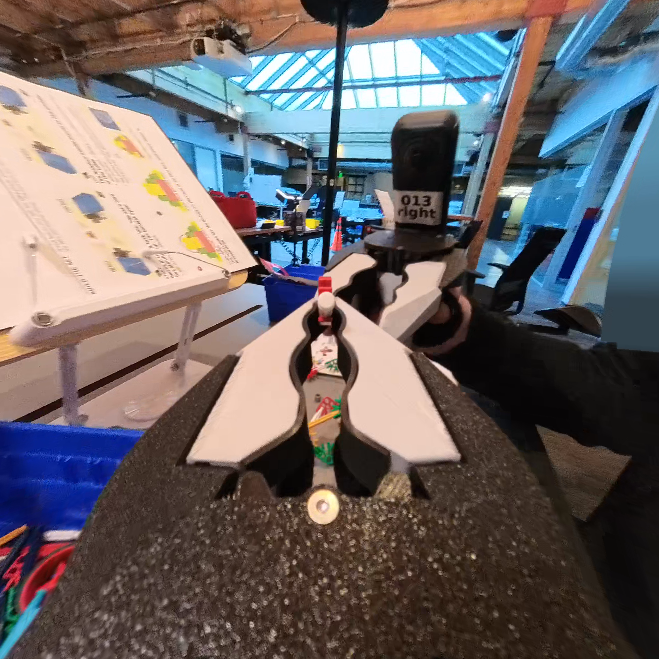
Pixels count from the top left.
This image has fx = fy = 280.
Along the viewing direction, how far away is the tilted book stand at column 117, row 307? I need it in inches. 9.7 in.
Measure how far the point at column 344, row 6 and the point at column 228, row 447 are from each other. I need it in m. Just about 1.932 m.
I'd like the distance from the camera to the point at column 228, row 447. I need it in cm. 6.5 cm or so.
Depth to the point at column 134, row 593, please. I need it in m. The camera is 0.041 m from the point at column 134, row 593.
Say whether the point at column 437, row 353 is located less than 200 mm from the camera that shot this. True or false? false
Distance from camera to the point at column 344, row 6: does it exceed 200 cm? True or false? false
